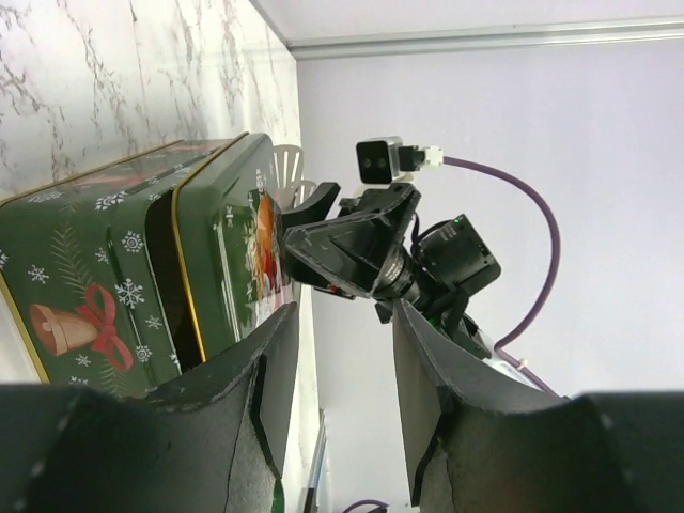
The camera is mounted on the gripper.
When you look at this picture and think about how far things are from the camera, which would you say is nearer, the point at 579,58 or the point at 28,325? Answer: The point at 28,325, I think.
When you look at this picture and think about how far things are from the camera, which would you say is nearer, the tin seen at 128,267 or the point at 382,124? Answer: The tin seen at 128,267, I think.
When you look at this picture and think about how far things are from the camera, which would you say is nearer, the point at 291,329 or the point at 110,401? Answer: The point at 110,401, I think.
When you look at this picture and think about how far things are from the camera, which would you say is nearer, the point at 264,68 or the point at 304,366? Answer: The point at 264,68, I think.
